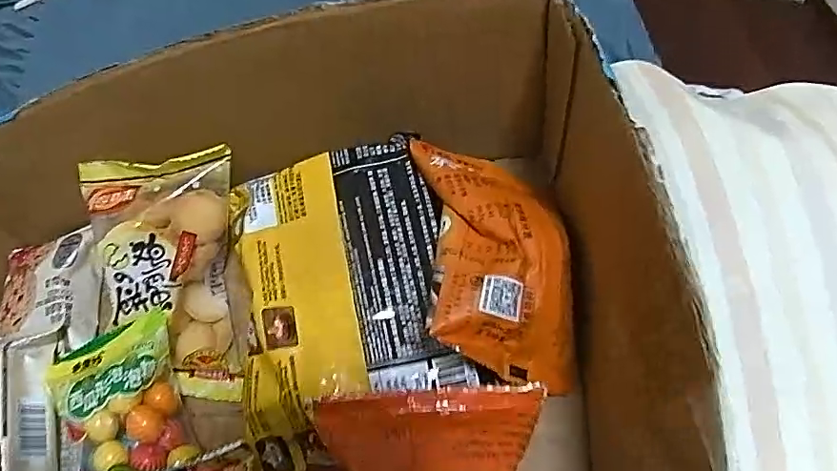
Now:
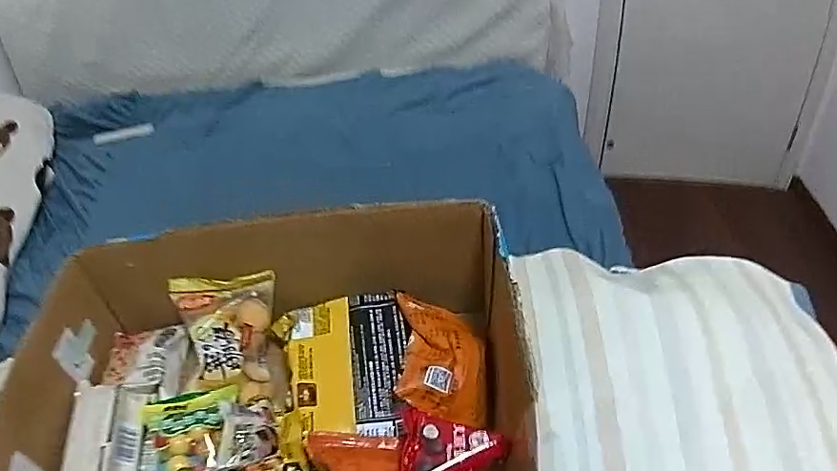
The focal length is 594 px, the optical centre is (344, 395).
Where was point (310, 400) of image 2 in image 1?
[286, 337]
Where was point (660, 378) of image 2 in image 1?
[809, 267]
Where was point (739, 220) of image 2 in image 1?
[761, 38]
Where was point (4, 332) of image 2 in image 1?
out of view
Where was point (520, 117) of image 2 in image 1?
out of view
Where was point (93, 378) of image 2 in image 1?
out of view
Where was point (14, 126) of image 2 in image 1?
out of view
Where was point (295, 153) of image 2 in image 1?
out of view
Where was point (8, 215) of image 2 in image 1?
out of view
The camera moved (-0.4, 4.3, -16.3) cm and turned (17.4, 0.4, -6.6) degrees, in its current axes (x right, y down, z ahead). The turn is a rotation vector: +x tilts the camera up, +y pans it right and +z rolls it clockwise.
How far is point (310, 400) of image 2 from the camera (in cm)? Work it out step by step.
In image 1: (286, 337)
Lens distortion: small
Without the rotation = (286, 337) rotated by (-17.4, -0.4, 6.6) degrees = (277, 512)
Parallax in y = 512 - 400 = 112 px
Pixels from centre = 512 - 395 = 117 px
Depth = (focal length · move down - pixels from centre · move ahead) / parallax = (594 · 4.3 - 117 · (-16.3)) / 112 = (2554.2 - (-1907.1)) / 112 = 4461.3 / 112 = 39.8 cm
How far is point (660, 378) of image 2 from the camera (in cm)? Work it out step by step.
In image 1: (809, 267)
Lens distortion: too large to triangulate
Estimated depth ≈ 38.3 cm
